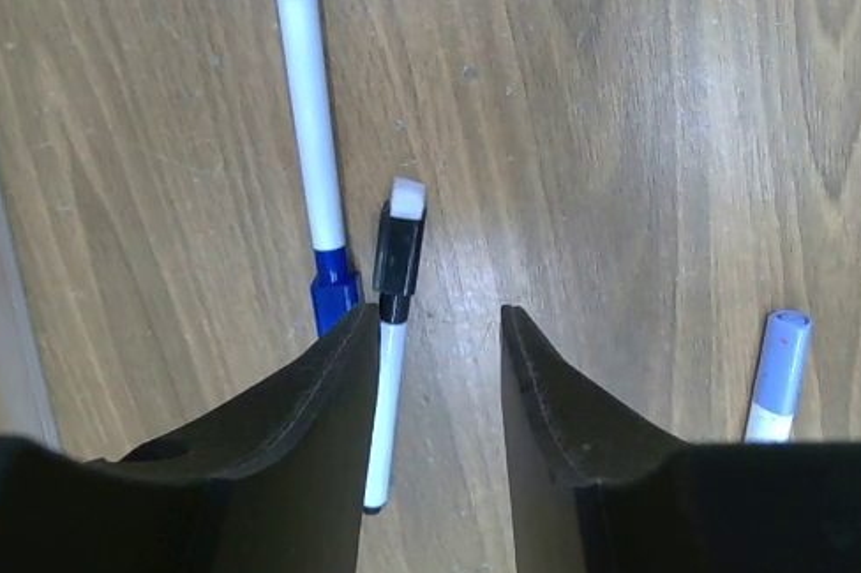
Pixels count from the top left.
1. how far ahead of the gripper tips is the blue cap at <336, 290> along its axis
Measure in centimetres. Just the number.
3.0
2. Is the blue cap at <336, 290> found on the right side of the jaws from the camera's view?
no
